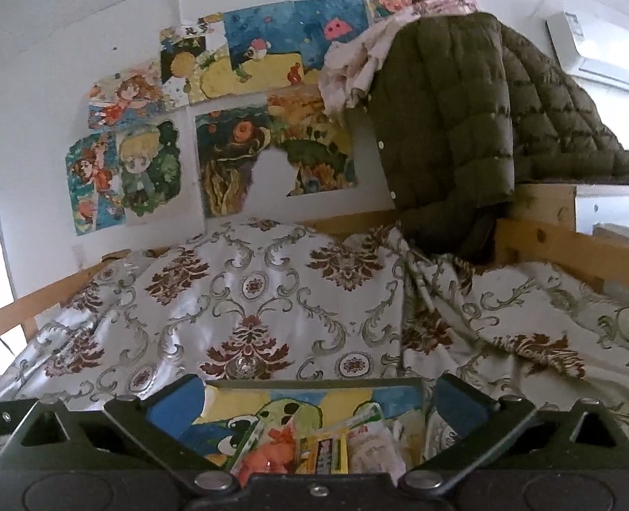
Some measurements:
Prompt: is pixel <54, 199> nearer to camera compared to the tray located at <316, 388>
Format: JSON
Response: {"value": false}

Prompt: depth of the yellow packet located at <328, 454>
Measure in cm. Format: JSON
Response: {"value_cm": 32.3}

Prompt: I need to know: is the orange packet located at <268, 459> over 70 centimetres from the camera? Format: JSON
Response: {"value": false}

Prompt: What's farther from the viewpoint: pixel <303, 77> or the pale packet located at <376, 447>? Format: JSON
Response: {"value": "pixel <303, 77>"}

Prompt: how far between pixel <268, 402> and the yellow packet located at <328, 454>
Measure in cm. Format: JSON
Response: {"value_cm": 19.7}

